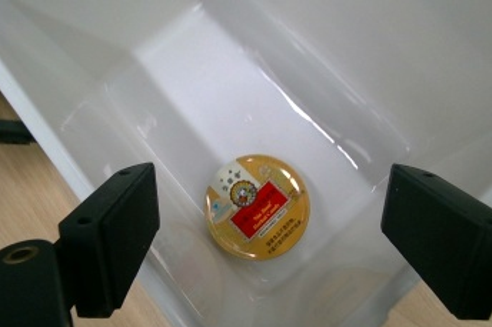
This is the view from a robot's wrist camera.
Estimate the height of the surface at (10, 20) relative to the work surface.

about 0.098 meters

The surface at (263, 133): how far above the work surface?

about 0.000 meters

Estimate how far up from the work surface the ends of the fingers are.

about 0.121 meters

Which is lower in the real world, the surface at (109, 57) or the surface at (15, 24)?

the surface at (109, 57)

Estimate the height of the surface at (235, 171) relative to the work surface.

about 0.022 meters

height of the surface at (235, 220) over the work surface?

about 0.021 meters

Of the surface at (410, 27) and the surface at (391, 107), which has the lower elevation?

the surface at (391, 107)

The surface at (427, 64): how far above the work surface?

about 0.057 meters

